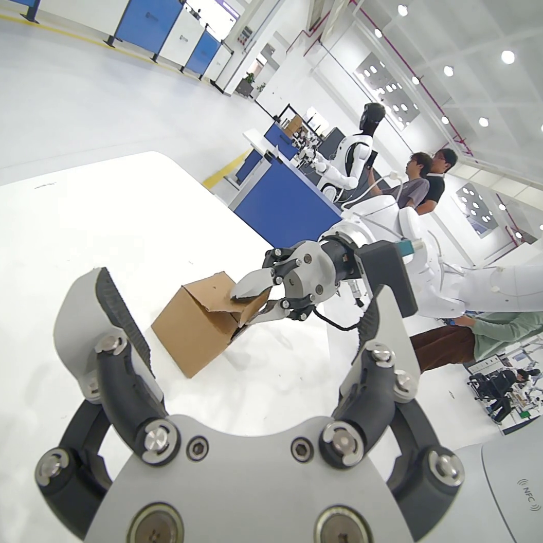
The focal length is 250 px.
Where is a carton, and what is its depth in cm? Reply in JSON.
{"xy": [191, 329], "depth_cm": 26.9}
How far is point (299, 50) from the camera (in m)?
5.69
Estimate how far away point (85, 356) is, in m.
0.07
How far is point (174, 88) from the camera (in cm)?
390.0
